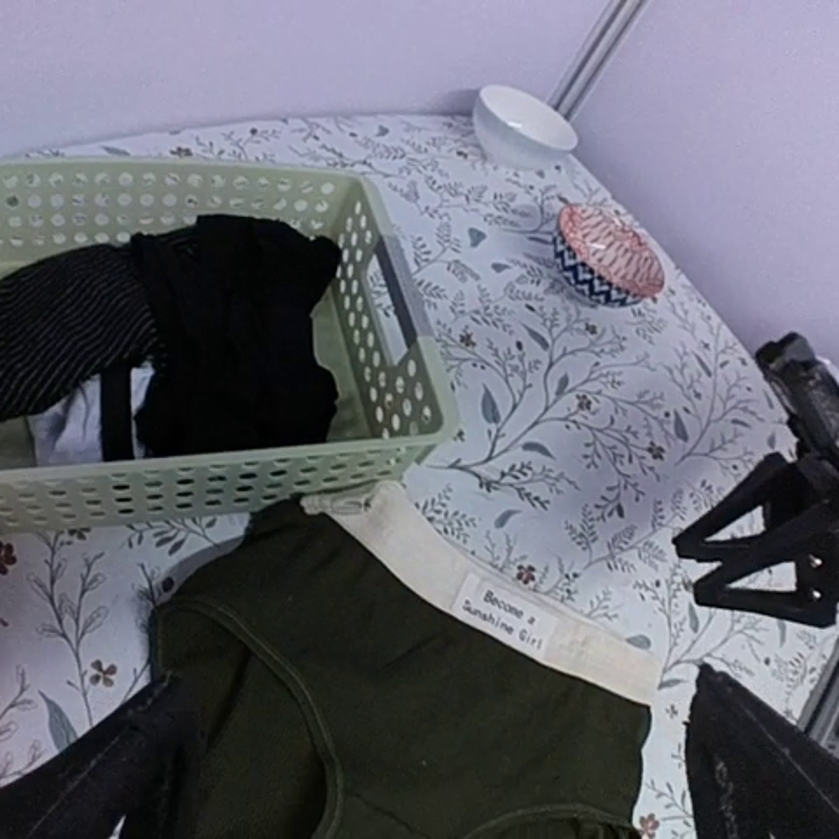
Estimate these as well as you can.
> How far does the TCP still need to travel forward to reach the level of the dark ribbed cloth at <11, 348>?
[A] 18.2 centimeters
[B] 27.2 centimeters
A
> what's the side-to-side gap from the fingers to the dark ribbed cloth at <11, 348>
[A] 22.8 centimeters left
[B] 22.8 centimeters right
A
